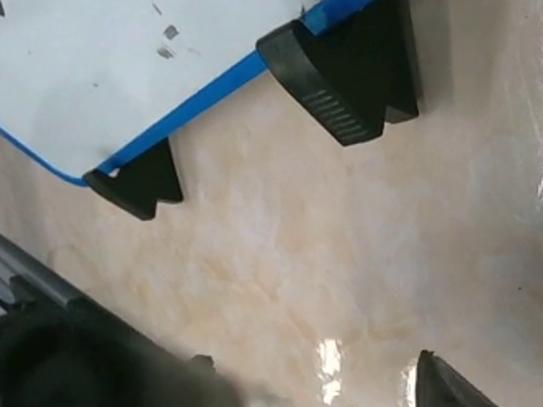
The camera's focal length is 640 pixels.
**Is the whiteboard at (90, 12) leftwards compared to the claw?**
yes

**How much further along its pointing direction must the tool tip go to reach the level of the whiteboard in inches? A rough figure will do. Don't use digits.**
four inches

